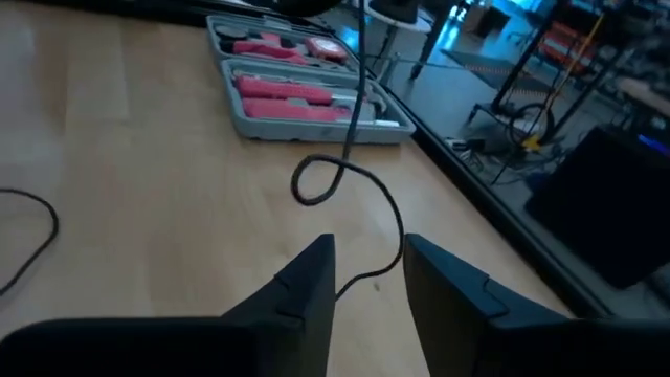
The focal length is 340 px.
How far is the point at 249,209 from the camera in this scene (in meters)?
0.257

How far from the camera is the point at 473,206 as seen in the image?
355 millimetres

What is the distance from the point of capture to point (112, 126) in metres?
0.276

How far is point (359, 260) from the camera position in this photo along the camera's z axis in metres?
0.254

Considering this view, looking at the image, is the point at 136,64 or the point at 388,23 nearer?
the point at 136,64

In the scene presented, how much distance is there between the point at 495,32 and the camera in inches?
164.79

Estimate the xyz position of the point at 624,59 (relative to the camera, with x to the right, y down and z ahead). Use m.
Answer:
(1.816, -0.826, 2.134)

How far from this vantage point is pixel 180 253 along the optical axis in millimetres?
213

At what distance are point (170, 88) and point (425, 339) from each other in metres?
0.349

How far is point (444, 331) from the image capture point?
2.92 inches

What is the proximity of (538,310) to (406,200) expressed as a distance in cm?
27.0

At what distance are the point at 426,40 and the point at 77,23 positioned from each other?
308.8 cm

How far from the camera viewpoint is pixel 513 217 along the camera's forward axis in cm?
33.5

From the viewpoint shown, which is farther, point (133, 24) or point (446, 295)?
point (133, 24)

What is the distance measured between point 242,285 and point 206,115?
188mm

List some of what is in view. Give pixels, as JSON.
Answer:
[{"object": "strand", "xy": [395, 263]}]

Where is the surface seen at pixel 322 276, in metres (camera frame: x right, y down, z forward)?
(-0.003, 0.019, 0.075)

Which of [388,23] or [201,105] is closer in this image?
[201,105]
